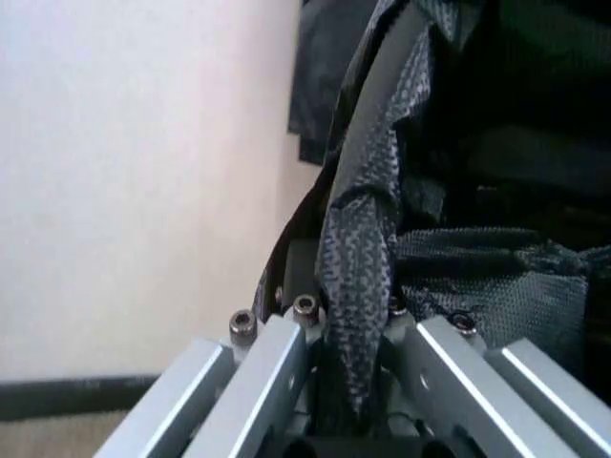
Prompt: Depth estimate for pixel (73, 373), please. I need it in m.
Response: approx. 0.434 metres

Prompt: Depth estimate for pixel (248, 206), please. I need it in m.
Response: approx. 0.391 metres

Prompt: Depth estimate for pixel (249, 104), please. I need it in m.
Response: approx. 0.341 metres

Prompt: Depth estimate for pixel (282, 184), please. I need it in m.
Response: approx. 0.388 metres

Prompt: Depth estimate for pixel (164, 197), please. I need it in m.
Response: approx. 0.362 metres

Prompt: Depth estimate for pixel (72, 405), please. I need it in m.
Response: approx. 0.442 metres

